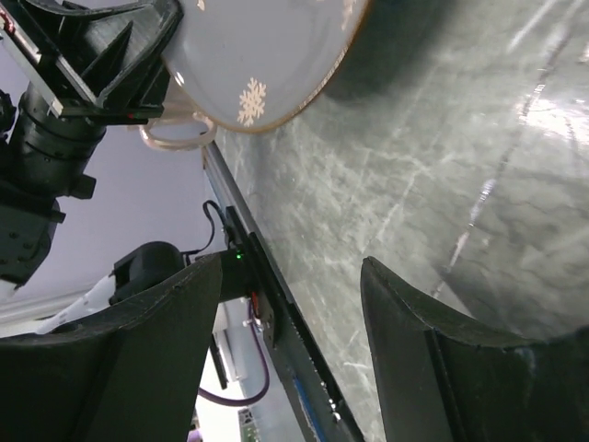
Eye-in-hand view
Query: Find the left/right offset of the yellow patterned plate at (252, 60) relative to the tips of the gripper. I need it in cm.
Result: 2.0cm to the left.
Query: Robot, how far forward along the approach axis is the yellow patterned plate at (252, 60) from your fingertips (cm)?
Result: Approx. 9.6cm.
